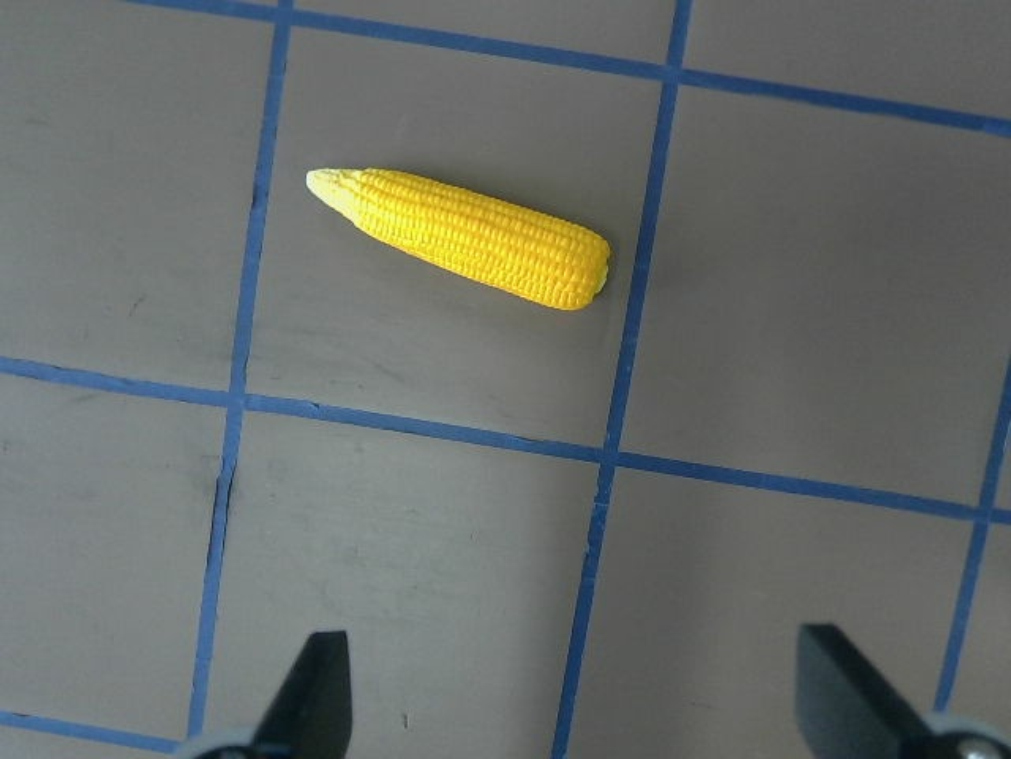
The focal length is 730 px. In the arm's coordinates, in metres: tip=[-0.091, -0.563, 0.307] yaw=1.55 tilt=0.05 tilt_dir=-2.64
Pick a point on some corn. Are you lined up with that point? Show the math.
Corn: pixel (476, 241)
Where the gripper would land: (540, 440)
Gap right in the picture ≈ -0.036 m
Gap up in the picture ≈ 0.120 m
Picture right, in the arm's axes = (cos(yaw), sin(yaw)) = (cos(1.55), sin(1.55)) = (0.021, 1.000)
Picture up, in the arm's axes = (-sin(yaw), cos(yaw)) = (-1.000, 0.021)
Move = gap right × picture right + gap up × picture up = -0.036 × (0.021, 1.000) + 0.120 × (-1.000, 0.021) = (-0.121, -0.033) m
Goal = tip + move = (-0.091, -0.563) + (-0.121, -0.033) = (-0.212, -0.596) m
Length of the move = √((-0.121)² + (-0.033)²) = 0.125 m
Lined up (within 0.02 m)? 0.125 ≥ 0.02, so no
